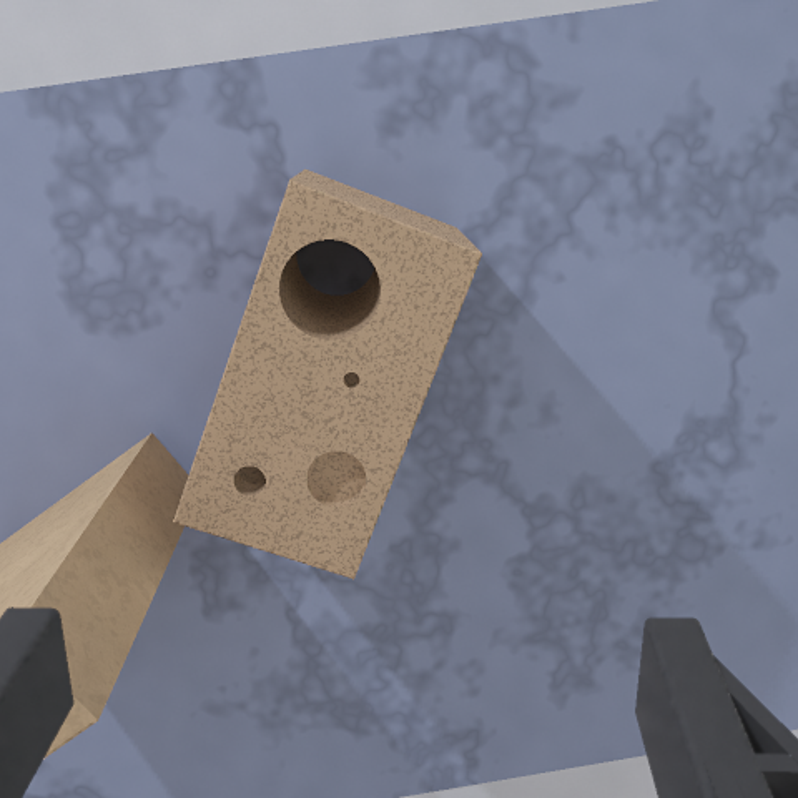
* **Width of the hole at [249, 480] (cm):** 0.8 centimetres
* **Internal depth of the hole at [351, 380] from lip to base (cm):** 0.4 centimetres
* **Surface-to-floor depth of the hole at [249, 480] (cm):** 0.9 centimetres
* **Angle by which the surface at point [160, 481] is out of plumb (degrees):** 0 degrees
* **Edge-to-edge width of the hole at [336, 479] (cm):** 1.5 centimetres
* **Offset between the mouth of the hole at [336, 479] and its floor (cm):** 0.4 centimetres
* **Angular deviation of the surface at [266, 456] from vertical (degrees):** 90 degrees
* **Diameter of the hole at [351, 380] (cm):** 0.4 centimetres
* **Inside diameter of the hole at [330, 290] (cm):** 2.5 centimetres
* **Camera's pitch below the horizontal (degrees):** 74 degrees
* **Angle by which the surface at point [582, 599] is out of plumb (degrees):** 90 degrees
